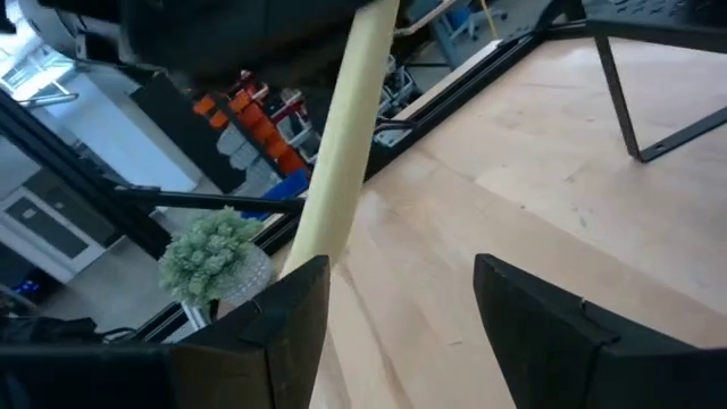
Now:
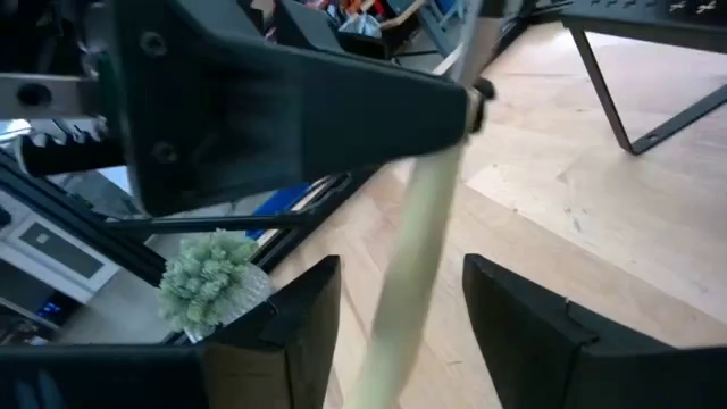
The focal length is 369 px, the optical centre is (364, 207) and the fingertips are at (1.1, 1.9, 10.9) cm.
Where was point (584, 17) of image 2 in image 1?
[610, 23]
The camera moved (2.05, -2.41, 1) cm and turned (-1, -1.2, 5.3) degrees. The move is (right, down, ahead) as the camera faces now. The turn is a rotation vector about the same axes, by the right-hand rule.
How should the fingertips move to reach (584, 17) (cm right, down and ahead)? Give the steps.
In image 1: (610, 23)
Lens distortion: small
Corrected for the turn = (610, 23) rotated by (1, 1.2, -5.3) degrees = (605, -11)
Parallax in y = -11 − 17 = -28 px
Pixels from centre = -11 − 207 = -218 px
Depth = (focal length × move down − pixels from centre × move ahead) ÷ parallax = (369 × (-2.41) − (-218) × 1) ÷ (-28) = (-889.29 − (-218)) ÷ (-28) = -671.29 ÷ (-28) = 24.0 cm
Right of the camera ≈ 14.5 cm
Down from the camera ≈ -12.5 cm
Offset = (right, down, depth) − fingertips = (14.5, -12.5, 24.0) − (1.1, 1.9, 10.9) = (13.4, -14.4, 13.1) cm
Would closing now pinch that exact spot? no
